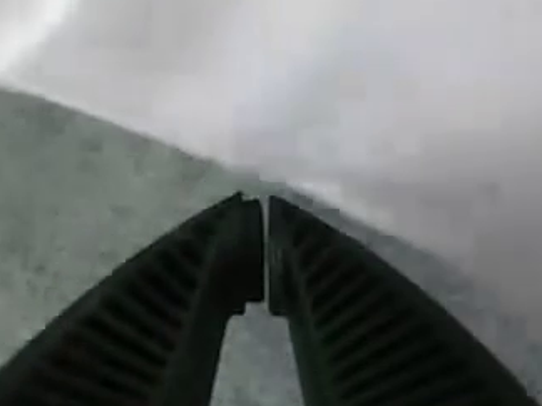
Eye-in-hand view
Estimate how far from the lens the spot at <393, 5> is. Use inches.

It's 4.0 in away.

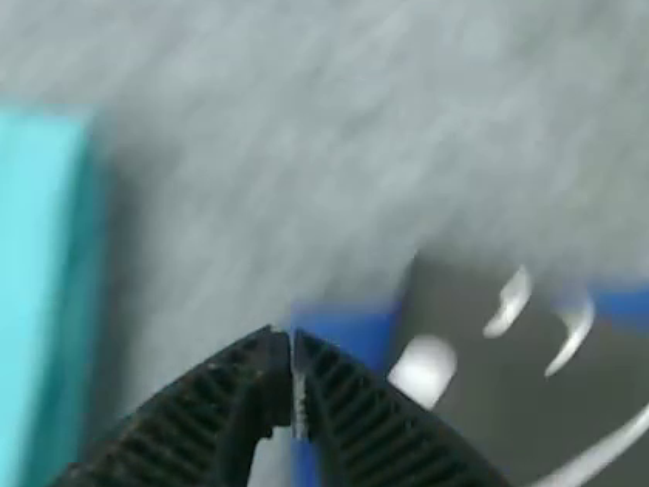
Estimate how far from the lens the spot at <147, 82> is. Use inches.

It's 6.0 in away.

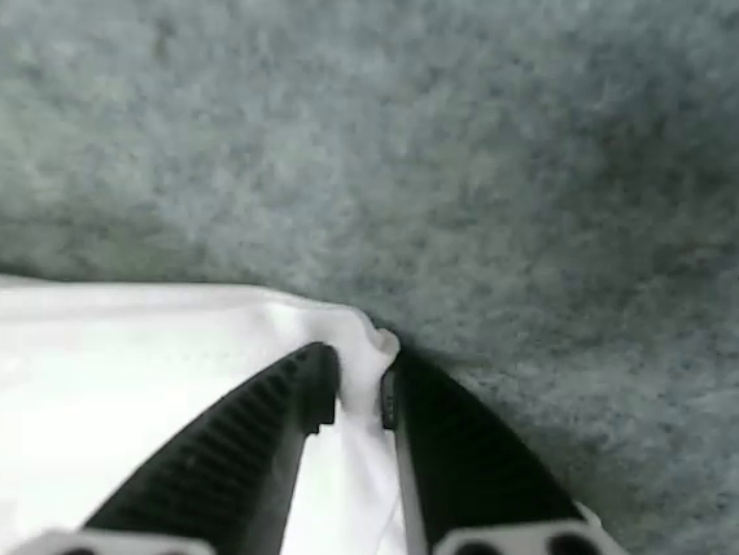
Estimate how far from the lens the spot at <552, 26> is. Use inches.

It's 3.4 in away.

